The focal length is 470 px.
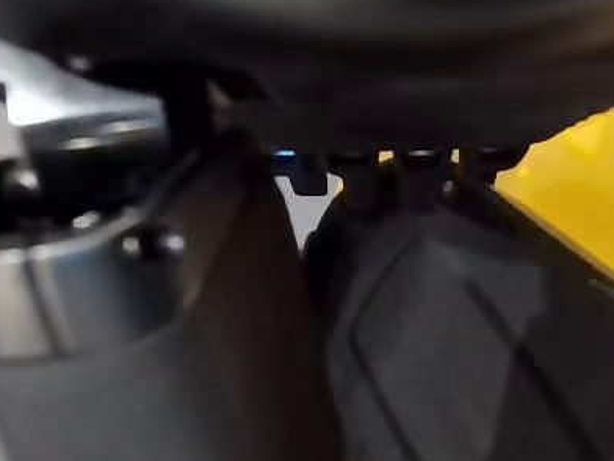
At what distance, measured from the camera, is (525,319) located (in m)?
0.122

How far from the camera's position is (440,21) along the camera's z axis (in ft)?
0.172

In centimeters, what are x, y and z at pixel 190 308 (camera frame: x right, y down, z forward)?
(-1.1, 0.8, 4.8)

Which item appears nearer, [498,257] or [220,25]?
[220,25]

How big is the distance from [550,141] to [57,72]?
0.478ft

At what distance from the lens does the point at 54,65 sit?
58 mm

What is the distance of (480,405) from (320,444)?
0.071 meters

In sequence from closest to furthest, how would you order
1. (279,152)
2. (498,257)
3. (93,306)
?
(93,306) → (279,152) → (498,257)

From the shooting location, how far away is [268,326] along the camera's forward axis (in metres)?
0.063

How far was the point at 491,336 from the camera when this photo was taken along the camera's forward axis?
0.128 m

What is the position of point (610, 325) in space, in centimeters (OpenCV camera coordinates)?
(7.3, 2.3, 10.9)

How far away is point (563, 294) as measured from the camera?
4.58 inches

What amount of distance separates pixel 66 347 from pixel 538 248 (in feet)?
0.377

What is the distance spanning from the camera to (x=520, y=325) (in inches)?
4.84

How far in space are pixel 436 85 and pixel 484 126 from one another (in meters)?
0.018

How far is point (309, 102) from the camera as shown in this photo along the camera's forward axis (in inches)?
2.57

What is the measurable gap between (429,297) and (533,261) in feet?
0.105

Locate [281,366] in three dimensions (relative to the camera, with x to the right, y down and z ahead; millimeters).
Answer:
(-3, 19, 65)

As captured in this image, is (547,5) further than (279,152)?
No

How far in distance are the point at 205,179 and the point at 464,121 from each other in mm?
41

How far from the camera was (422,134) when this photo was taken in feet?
0.255

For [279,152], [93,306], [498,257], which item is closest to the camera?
[93,306]

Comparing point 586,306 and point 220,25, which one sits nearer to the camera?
point 220,25
